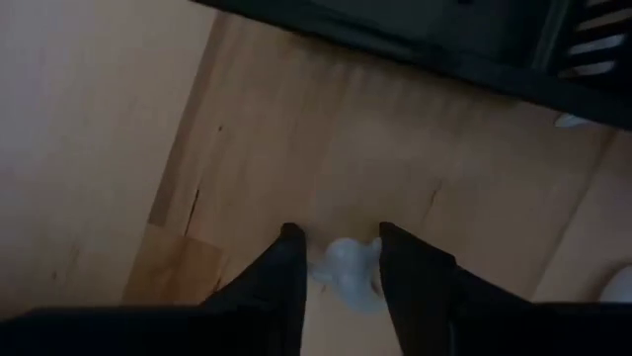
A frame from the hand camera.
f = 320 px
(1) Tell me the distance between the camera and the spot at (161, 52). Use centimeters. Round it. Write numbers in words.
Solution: ten centimetres
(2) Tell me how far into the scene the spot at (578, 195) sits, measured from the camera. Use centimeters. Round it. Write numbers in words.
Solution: eleven centimetres
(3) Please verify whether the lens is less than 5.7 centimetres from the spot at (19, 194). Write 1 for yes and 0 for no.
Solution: 0
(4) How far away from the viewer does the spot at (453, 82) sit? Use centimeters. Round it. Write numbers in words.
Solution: ten centimetres
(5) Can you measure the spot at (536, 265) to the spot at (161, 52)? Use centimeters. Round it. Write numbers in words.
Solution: fourteen centimetres
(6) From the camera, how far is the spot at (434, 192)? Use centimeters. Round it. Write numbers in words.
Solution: ten centimetres
